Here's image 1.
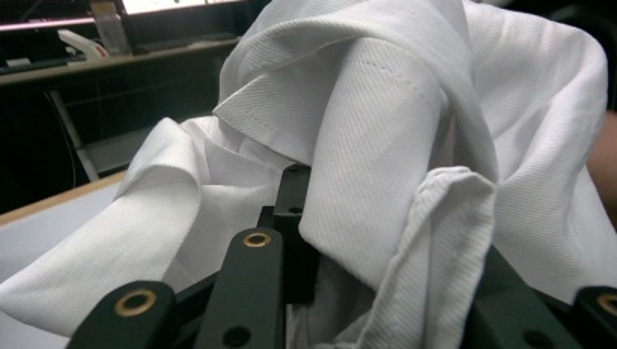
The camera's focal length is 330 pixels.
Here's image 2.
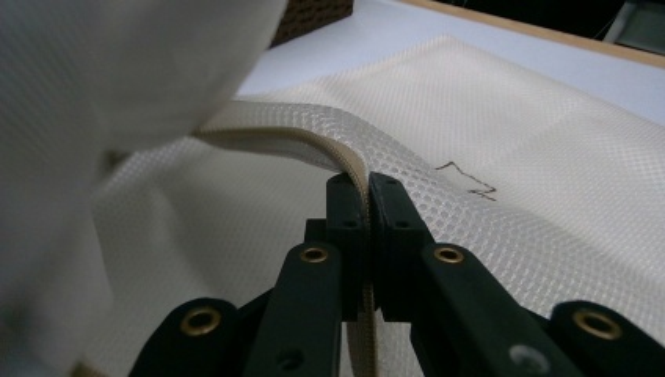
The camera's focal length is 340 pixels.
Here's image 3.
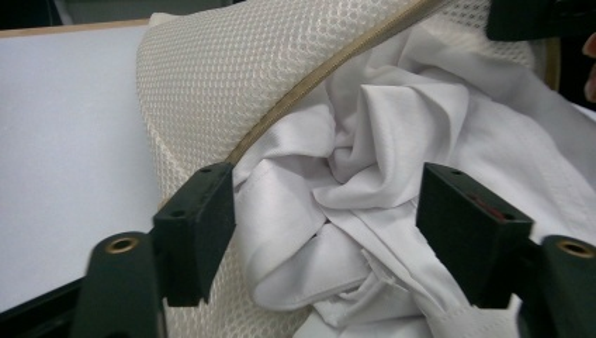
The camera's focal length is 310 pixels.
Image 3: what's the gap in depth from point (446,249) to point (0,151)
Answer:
Just about 11.7 centimetres.
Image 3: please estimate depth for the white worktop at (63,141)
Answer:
About 21.5 centimetres.
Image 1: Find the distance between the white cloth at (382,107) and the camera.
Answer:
7.5 centimetres from the camera.
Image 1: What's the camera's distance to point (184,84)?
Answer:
Approximately 162.4 centimetres.
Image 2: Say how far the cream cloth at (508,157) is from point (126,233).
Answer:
It's about 23.8 centimetres.
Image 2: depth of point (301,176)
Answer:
21.4 centimetres, roughly.
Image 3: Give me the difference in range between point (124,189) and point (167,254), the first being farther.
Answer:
12.7 centimetres more distance.
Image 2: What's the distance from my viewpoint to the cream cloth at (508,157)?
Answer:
Depth: 22.2 centimetres.
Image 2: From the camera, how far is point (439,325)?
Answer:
6.3 centimetres from the camera.
